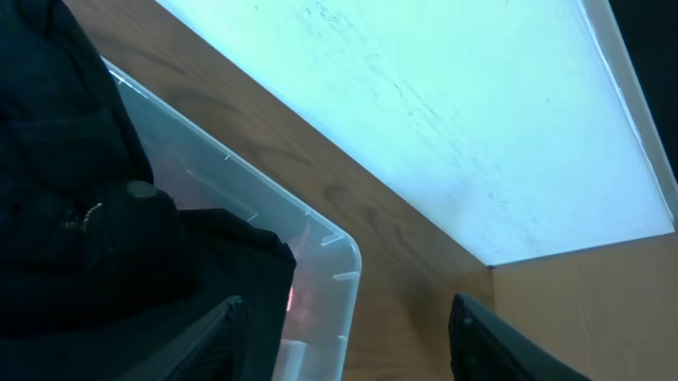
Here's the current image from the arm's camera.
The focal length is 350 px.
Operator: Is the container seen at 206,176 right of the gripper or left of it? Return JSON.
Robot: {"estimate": "left"}
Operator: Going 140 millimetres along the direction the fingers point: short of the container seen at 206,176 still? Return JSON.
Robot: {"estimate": true}
